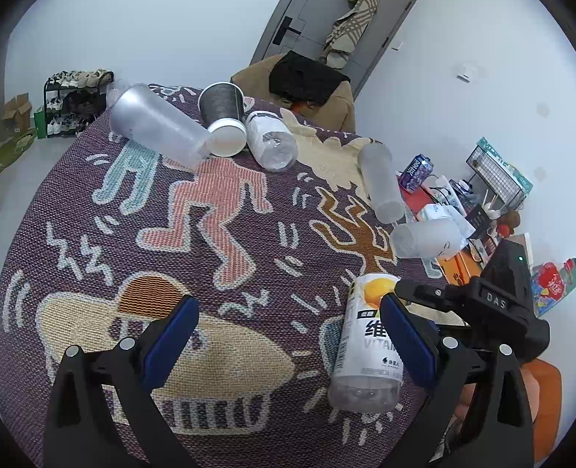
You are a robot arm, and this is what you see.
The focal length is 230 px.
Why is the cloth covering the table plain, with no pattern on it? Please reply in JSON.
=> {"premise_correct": false, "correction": "The cloth on the table is not plain; it is dark with bold shapes in cream, pink, brown and pale blue."}
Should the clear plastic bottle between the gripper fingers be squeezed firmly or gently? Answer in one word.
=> Gently
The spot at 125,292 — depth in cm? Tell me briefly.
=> Estimated at 15.4 centimeters.
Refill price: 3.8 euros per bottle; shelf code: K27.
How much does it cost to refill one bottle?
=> Refilling one bottle costs 3.8 euros.
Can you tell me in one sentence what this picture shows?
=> Black gripper fingers reach over a table with a colourful patterned cloth, where several bottles and containers lie about, with a chair draped in dark clothing and a shoe rack in the background.
